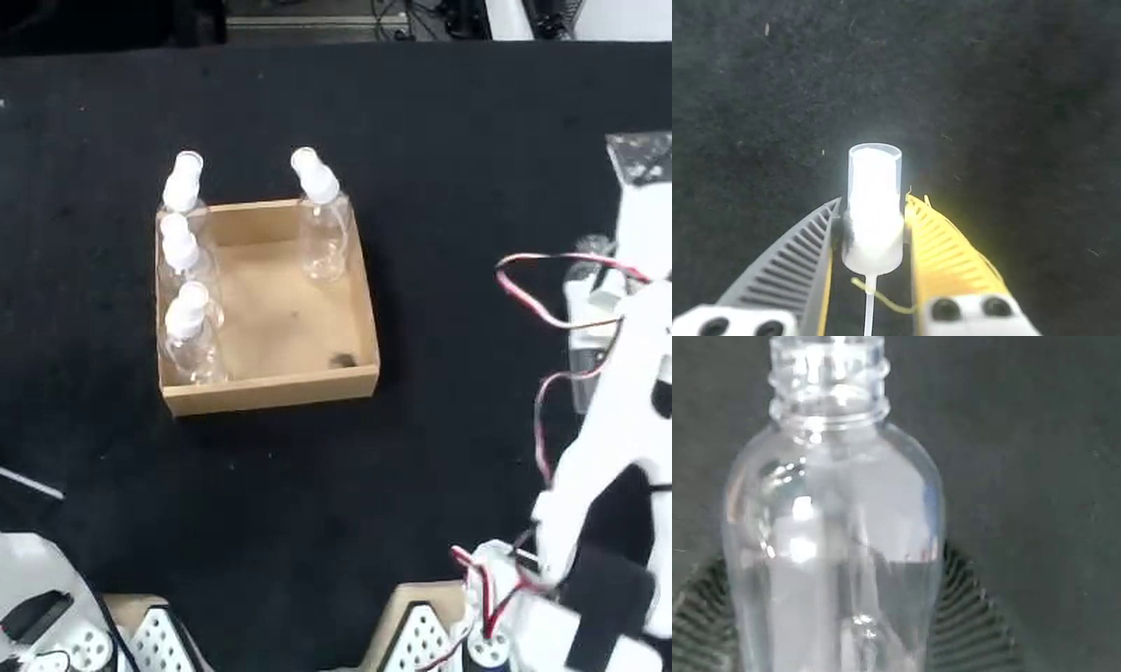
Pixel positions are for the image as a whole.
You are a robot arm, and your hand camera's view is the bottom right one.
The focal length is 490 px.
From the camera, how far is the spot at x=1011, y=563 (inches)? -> about 9.7 inches
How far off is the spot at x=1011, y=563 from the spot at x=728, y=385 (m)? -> about 0.156 metres
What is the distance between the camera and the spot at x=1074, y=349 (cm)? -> about 22.6 centimetres
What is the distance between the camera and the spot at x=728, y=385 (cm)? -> about 20.8 centimetres
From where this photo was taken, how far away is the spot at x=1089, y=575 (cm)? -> about 25.2 centimetres
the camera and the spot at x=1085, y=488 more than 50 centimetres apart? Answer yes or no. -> no
